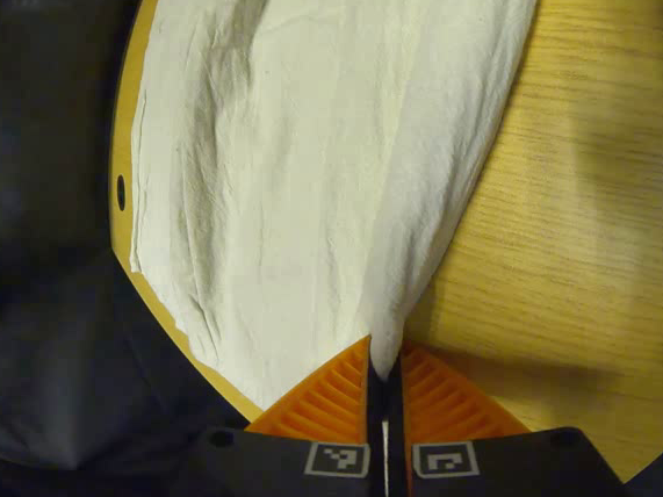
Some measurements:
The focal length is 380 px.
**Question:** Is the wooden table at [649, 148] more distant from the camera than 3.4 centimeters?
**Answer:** yes

